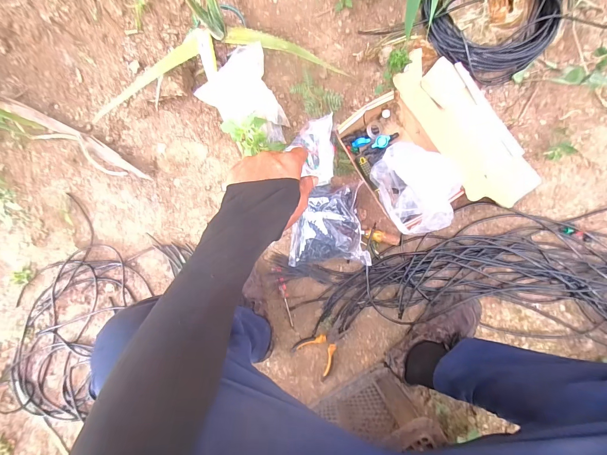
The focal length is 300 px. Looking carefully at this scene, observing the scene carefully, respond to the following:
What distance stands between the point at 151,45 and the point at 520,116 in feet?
3.326

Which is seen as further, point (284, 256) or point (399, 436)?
point (284, 256)

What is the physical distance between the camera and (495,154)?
0.728 metres

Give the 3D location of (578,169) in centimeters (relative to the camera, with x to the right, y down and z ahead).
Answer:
(68.9, -14.5, 74.4)

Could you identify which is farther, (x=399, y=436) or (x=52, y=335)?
(x=52, y=335)

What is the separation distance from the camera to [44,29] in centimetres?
79.1

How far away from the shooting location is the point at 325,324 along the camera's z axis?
743mm

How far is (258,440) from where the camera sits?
0.988 ft

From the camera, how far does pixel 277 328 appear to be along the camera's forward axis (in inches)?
29.75

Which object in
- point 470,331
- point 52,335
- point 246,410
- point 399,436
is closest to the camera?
point 246,410

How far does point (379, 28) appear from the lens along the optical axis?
0.819m

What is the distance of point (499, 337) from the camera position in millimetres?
721

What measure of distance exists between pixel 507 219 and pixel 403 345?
1.343 ft

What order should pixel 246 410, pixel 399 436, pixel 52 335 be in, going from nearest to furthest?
pixel 246 410 → pixel 399 436 → pixel 52 335

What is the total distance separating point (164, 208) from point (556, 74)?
3.495 ft

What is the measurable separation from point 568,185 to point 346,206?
22.04 inches

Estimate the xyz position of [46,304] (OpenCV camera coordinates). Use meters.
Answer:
(-0.654, 0.196, 0.753)

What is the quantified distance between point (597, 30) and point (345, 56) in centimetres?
65.2

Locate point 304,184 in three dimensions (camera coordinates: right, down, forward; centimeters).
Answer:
(0.1, -4.9, 33.6)

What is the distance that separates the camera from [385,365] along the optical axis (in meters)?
0.706

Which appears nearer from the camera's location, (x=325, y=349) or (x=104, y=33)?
(x=325, y=349)

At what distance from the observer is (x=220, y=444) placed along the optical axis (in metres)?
0.286

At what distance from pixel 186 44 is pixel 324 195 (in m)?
0.472
